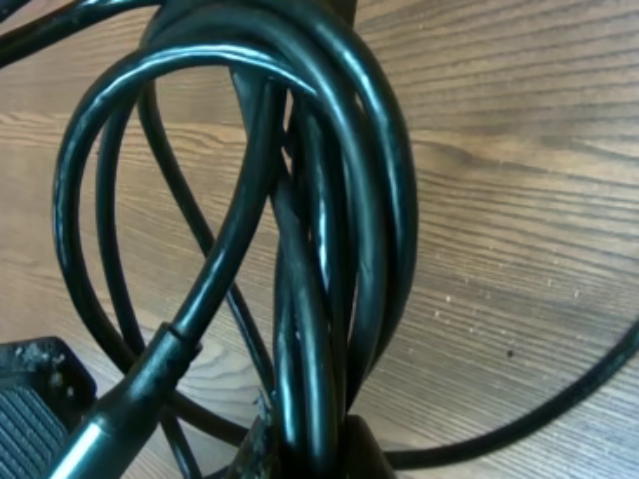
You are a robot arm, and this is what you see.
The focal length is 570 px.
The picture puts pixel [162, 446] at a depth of 479 mm.
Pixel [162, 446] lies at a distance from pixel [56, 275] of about 238 mm.
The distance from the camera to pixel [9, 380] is 96 mm.
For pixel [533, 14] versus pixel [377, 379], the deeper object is pixel [377, 379].
